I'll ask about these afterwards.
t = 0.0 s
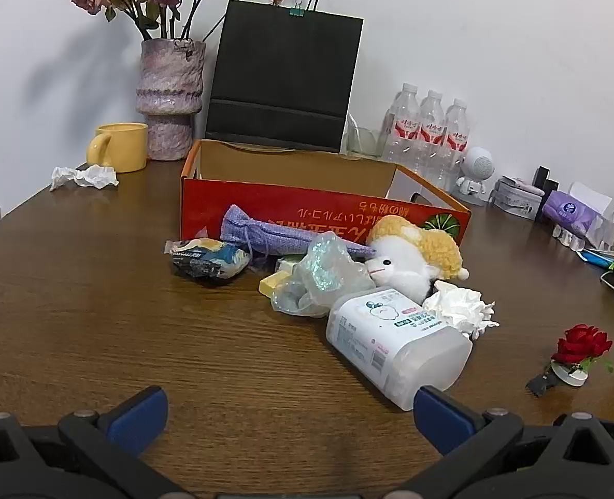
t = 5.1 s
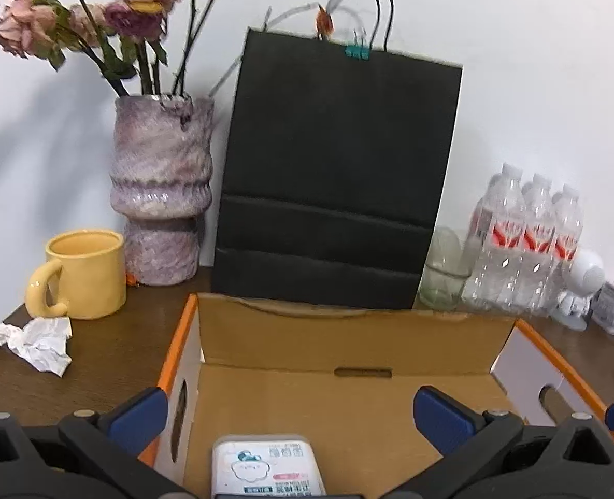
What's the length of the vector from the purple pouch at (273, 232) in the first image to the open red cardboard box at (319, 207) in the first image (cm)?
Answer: 8.2
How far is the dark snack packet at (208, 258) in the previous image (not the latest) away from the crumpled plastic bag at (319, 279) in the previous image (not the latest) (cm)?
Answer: 9.9
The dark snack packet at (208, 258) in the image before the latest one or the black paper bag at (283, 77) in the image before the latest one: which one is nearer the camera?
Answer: dark snack packet
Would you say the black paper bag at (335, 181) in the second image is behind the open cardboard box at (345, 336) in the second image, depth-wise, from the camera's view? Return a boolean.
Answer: true
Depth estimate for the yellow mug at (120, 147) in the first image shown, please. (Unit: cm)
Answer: 58.5
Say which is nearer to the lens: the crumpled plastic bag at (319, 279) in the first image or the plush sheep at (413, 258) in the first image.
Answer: crumpled plastic bag
